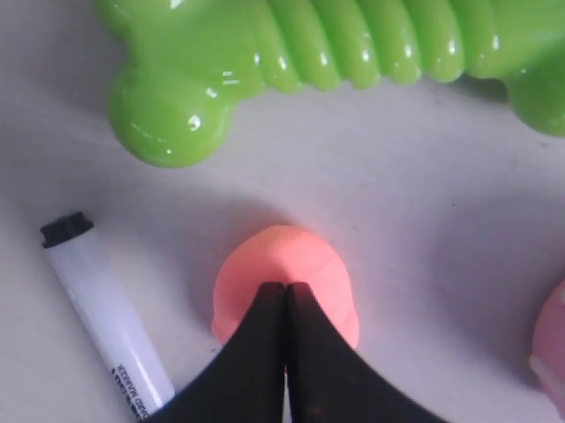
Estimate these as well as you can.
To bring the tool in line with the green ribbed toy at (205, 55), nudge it left.
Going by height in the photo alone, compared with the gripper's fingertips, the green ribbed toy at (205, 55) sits higher.
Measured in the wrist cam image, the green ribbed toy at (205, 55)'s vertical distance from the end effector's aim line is 7 cm up.
